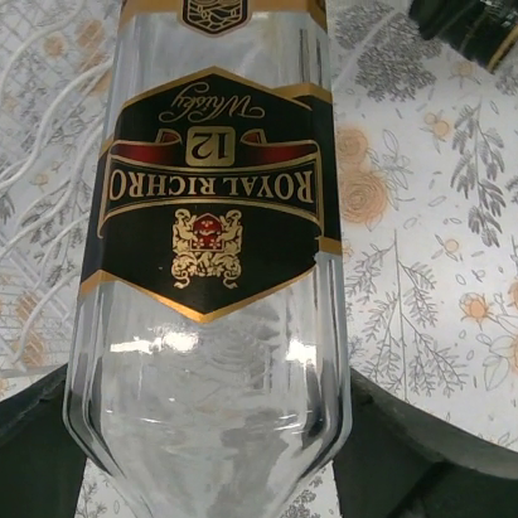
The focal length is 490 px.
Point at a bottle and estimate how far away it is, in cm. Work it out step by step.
Pixel: (208, 400)
Endpoints: (78, 302), (343, 302)
Apparent span = 343 - 78 = 265 px
Real span: about 6.3 cm
Distance = focal length * real span / apparent span = 490 * 6.3 / 265 = 11.6 cm
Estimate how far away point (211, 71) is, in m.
0.131
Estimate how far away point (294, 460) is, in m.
0.108
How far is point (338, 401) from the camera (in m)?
0.111
